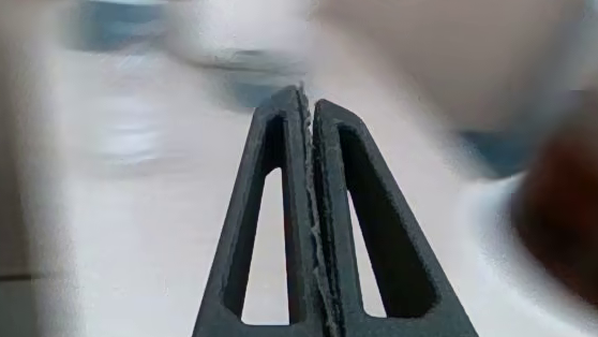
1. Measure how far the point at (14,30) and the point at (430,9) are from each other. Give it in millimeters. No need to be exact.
881
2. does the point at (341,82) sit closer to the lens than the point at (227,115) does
nope
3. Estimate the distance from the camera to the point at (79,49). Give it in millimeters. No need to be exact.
1080
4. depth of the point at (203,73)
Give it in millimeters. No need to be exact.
1124
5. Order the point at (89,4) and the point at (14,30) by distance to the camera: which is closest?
point at (89,4)
